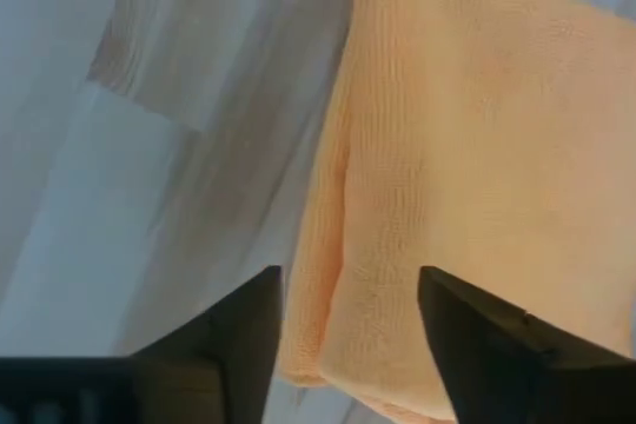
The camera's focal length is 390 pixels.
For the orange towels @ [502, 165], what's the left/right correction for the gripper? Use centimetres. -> Right by 6.7cm
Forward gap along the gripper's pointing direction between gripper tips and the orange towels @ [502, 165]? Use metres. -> 0.060m
